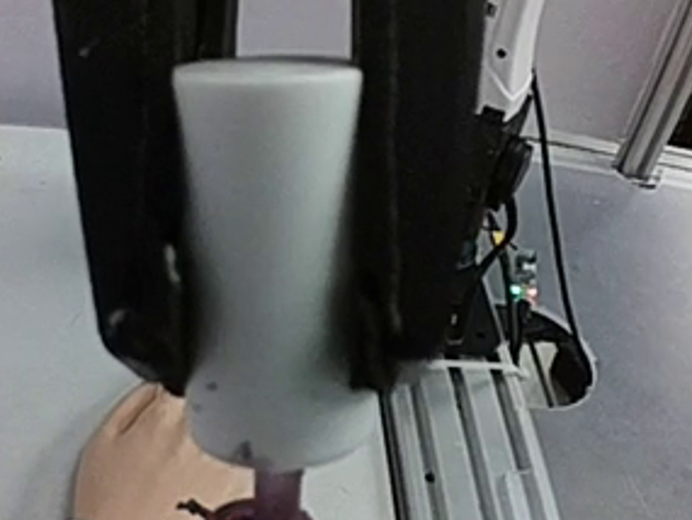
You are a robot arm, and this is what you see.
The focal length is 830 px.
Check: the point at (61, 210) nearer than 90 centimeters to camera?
Yep

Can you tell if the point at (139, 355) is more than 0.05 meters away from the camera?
Yep

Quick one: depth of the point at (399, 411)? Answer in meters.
Depth: 0.495 meters.

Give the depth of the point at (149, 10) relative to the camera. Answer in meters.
Approximately 0.058 meters.

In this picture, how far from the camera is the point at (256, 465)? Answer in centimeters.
It's 6.3 centimeters away.

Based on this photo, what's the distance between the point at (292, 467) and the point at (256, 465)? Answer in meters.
Best guess: 0.003 meters.

